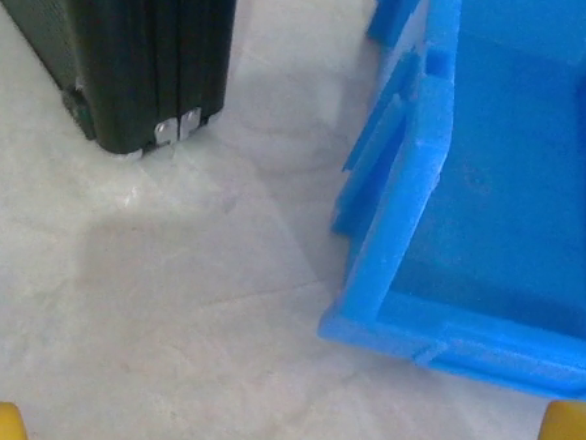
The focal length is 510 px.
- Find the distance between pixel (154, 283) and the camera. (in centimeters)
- 22.3 cm
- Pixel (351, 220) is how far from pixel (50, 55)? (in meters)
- 0.148 m
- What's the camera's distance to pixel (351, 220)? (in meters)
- 0.235 m
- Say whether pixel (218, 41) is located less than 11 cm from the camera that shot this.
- nope
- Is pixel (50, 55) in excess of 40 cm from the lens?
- nope
